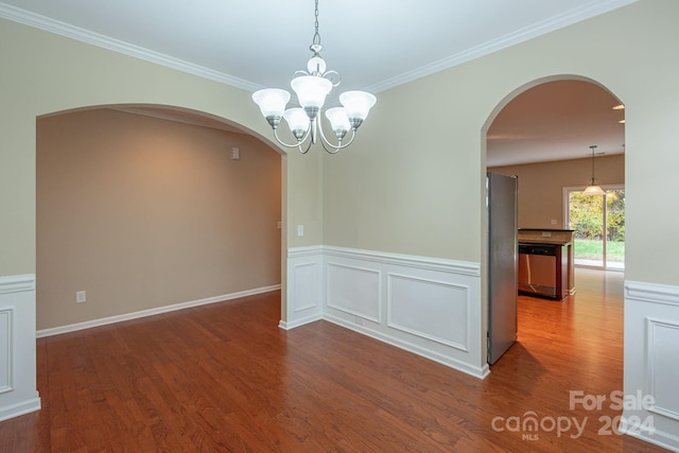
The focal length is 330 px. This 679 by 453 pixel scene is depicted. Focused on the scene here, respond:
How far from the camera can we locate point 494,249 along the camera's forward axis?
10.2ft

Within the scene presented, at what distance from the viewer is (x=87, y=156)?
156 inches

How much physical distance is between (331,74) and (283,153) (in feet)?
3.68

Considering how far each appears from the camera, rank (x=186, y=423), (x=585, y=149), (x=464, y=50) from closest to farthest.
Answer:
(x=186, y=423)
(x=464, y=50)
(x=585, y=149)

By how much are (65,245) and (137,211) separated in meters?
0.85

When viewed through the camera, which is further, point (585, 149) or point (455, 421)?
point (585, 149)

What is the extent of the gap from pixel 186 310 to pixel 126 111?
276 cm

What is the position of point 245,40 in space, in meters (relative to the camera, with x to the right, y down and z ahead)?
(-0.75, -1.49, 2.66)

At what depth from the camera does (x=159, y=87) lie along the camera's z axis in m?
2.96

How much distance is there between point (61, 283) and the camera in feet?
12.6

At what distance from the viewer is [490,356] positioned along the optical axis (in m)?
3.02

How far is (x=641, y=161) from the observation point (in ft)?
6.75

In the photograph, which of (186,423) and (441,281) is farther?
(441,281)

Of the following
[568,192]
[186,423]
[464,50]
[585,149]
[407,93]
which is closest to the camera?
[186,423]

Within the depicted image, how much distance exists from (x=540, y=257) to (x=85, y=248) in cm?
645

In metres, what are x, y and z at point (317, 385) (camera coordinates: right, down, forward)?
(-0.18, 1.30, 2.70)

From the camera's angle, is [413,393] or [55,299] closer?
[413,393]

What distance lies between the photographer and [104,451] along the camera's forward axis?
6.42 ft

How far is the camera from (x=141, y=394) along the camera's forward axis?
2.56 metres

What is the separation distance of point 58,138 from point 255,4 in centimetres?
310

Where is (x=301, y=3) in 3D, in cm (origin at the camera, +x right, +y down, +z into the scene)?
(-25, -146, 218)

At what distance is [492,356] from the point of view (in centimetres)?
304

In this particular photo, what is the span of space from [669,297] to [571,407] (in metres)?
1.01
